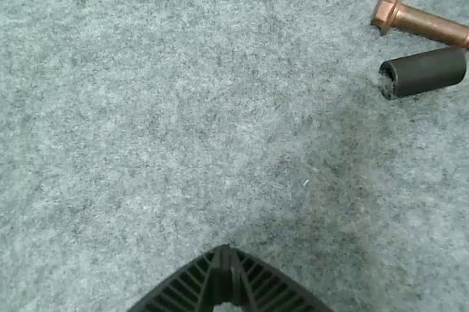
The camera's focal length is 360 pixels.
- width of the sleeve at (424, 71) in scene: 1.7 cm
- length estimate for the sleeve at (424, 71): 3.4 cm
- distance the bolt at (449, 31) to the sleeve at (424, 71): 3.3 cm
